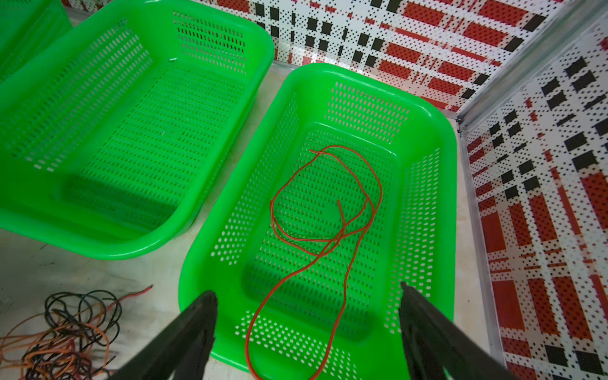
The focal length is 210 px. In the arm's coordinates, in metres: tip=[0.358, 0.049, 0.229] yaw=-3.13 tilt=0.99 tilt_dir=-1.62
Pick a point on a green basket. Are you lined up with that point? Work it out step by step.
Green basket: pixel (332, 106)
Spot straight below the gripper: (293, 314)
Error right in the picture ≈ 0.056 m
Error up in the picture ≈ 0.301 m
Picture right, in the arm's axes = (cos(yaw), sin(yaw)) = (cos(-3.13), sin(-3.13)) = (-1.000, -0.012)
Picture up, in the arm's axes = (-sin(yaw), cos(yaw)) = (0.012, -1.000)
Move = error right × picture right + error up × picture up = 0.056 × (-1.000, -0.012) + 0.301 × (0.012, -1.000) = (-0.052, -0.302) m
New position = tip + move = (0.358, 0.049) + (-0.052, -0.302) = (0.306, -0.253) m
Length of the move = √((-0.052)² + (-0.302)²) = 0.306 m
Lined up (within 0.02 m)? 0.306 ≥ 0.02, so no
